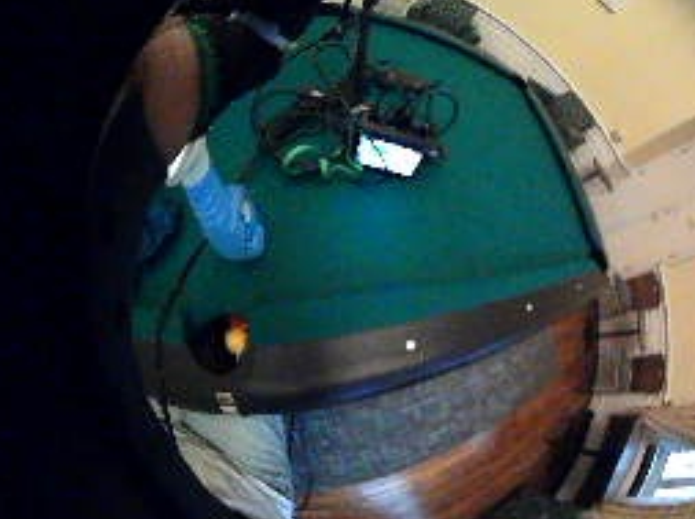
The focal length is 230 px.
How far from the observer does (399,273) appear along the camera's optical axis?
36.7 centimetres

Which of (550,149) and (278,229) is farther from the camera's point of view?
(550,149)

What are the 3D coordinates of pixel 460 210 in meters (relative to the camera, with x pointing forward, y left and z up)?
(0.415, -0.229, 0.103)

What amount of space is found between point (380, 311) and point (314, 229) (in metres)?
0.165

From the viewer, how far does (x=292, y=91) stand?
448mm

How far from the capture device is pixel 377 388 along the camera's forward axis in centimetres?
29.9

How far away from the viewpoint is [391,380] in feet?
0.989

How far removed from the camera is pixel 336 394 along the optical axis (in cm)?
29.3

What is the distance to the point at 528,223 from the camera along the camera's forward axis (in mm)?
435

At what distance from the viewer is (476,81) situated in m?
0.594

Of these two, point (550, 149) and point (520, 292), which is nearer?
point (520, 292)

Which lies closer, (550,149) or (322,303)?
(322,303)

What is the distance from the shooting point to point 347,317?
0.303m

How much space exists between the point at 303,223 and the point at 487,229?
0.372 metres

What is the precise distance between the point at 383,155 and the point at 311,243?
190 millimetres

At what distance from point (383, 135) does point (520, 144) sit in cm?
58.5

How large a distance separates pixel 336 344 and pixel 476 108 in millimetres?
771

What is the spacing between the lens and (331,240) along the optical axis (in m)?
0.368

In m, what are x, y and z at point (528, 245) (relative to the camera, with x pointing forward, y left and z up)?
(0.416, -0.429, 0.026)

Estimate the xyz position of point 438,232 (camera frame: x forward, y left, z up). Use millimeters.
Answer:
(396, -168, 51)

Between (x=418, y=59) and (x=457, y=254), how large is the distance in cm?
73.9
